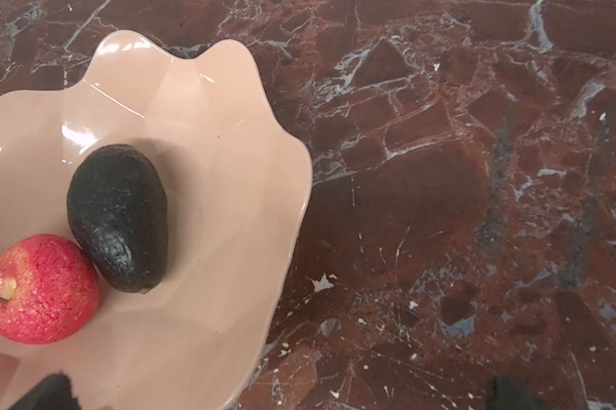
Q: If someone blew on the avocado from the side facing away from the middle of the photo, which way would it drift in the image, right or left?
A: Right
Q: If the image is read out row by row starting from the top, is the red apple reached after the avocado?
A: Yes
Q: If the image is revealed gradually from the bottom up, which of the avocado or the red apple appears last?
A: The avocado
